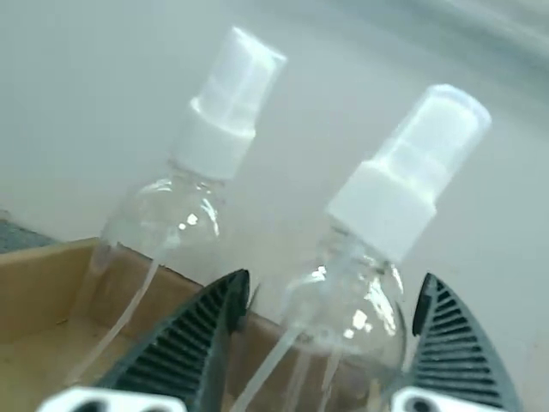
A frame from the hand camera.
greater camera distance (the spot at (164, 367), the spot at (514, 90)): the spot at (514, 90)
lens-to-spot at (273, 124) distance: 28.5 cm
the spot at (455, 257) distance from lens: 28.9 cm
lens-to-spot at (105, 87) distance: 28.9 cm
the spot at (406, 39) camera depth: 26.2 cm
